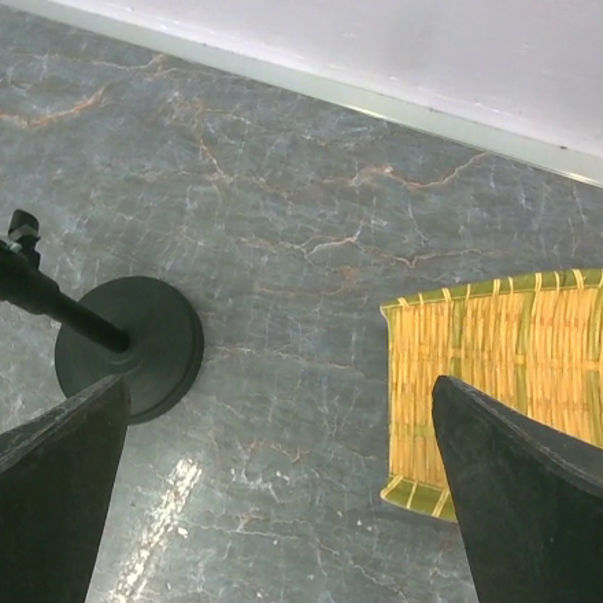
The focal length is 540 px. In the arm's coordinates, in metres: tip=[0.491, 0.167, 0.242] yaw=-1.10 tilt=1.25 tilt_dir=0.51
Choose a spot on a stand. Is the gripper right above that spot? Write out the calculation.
Stand: at (134, 329)
Spot straight below the gripper: (325, 471)
Error right in the picture ≈ -0.133 m
Error up in the picture ≈ 0.100 m
Picture right, in the arm's axes = (cos(yaw), sin(yaw)) = (cos(-1.10), sin(-1.10)) = (0.454, -0.891)
Picture up, in the arm's axes = (-sin(yaw), cos(yaw)) = (0.891, 0.454)
Move = error right * picture right + error up * picture up = -0.133 * (0.454, -0.891) + 0.100 * (0.891, 0.454) = (0.029, 0.164) m
Target = tip + move = (0.491, 0.167) + (0.029, 0.164) = (0.520, 0.331) m
Length of the move = sqrt(0.029^2 + 0.164^2) = 0.167 m
Lined up (within 0.02 m)? 0.167 >= 0.02, so no
